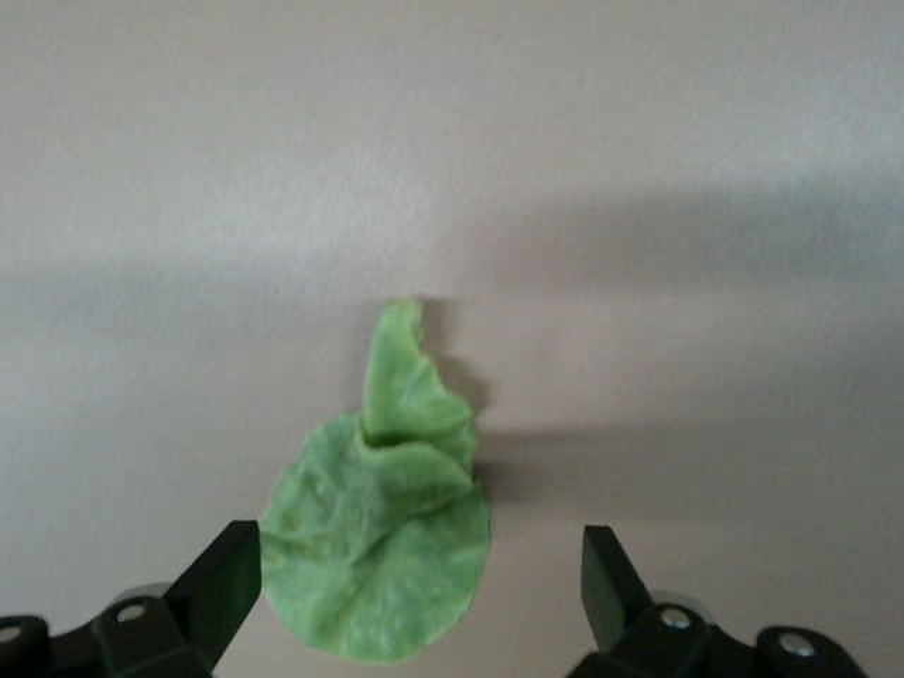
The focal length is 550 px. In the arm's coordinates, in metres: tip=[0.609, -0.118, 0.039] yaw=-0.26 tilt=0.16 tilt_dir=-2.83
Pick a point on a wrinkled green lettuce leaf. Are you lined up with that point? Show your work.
Wrinkled green lettuce leaf: at (375, 537)
Spot straight below the gripper: (440, 500)
Offset right in the picture: about -0.028 m
Offset up in the picture: about -0.020 m
Picture right, in the arm's axes = (cos(yaw), sin(yaw)) = (cos(-0.26), sin(-0.26)) = (0.966, -0.257)
Picture up, in the arm's axes = (-sin(yaw), cos(yaw)) = (0.257, 0.966)
Move = offset right * picture right + offset up * picture up = -0.028 * (0.966, -0.257) + (-0.020) * (0.257, 0.966) = (-0.032, -0.012) m
Target = tip + move = (0.609, -0.118) + (-0.032, -0.012) = (0.577, -0.130) m
Distance to move = sqrt((-0.032)^2 + (-0.012)^2) = 0.034 m
Lined up (within 0.02 m)? 0.034 >= 0.02, so no
